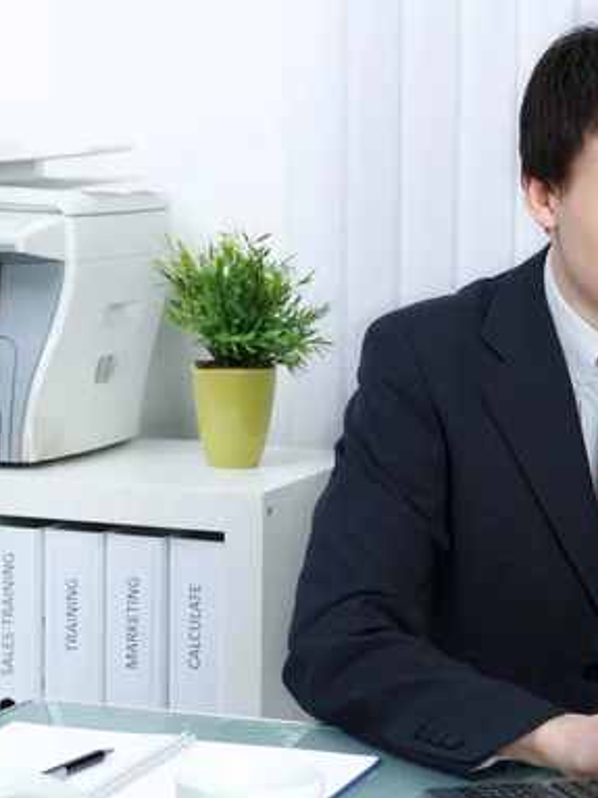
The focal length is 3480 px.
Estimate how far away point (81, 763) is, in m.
2.814
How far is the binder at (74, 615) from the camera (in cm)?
385.4
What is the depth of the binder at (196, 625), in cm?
382.4
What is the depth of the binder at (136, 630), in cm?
384.2
